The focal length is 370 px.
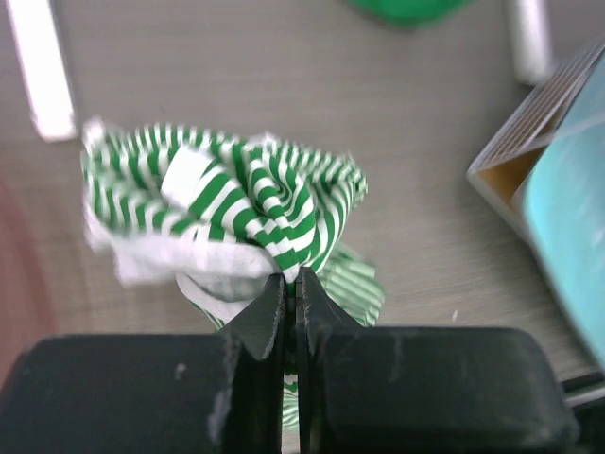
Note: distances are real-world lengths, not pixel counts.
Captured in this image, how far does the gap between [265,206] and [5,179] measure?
0.300 meters

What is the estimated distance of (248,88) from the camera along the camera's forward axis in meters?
0.387

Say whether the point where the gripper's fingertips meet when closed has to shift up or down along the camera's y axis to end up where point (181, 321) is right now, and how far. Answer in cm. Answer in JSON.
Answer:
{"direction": "down", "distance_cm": 6.7}

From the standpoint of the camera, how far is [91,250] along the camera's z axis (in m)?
0.335

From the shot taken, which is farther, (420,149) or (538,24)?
(538,24)

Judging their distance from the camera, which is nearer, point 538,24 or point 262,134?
point 262,134

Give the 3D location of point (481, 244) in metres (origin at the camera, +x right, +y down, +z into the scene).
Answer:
(0.204, 0.018, 0.423)

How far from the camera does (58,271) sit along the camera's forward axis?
12.87 inches

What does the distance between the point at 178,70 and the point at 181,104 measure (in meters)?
0.036

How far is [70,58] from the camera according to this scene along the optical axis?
1.155 ft

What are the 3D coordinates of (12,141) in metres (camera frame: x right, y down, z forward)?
(-0.263, -0.079, 0.332)

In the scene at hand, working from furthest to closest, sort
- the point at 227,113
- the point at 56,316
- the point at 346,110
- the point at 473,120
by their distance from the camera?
the point at 473,120, the point at 346,110, the point at 227,113, the point at 56,316

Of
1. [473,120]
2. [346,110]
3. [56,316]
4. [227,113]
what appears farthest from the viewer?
[473,120]

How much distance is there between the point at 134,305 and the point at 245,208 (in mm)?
232

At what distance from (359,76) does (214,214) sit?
1.052 ft

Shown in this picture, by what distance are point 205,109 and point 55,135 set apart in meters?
0.136

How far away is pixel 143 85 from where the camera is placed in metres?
0.364

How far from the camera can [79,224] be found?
1.102ft

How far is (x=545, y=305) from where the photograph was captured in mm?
432

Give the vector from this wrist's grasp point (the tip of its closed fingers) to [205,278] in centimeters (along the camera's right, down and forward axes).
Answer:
(-3.9, 0.3, 1.3)

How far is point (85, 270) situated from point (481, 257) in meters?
0.409

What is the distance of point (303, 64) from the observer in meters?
0.404

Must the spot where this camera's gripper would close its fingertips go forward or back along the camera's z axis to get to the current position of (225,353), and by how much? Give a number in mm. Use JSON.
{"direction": "back", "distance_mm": 113}

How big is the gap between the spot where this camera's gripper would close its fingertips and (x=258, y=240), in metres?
0.021

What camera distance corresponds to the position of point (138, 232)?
0.539ft

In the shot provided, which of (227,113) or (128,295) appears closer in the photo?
(128,295)

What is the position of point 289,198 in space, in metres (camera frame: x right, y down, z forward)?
(-0.006, -0.014, 0.172)
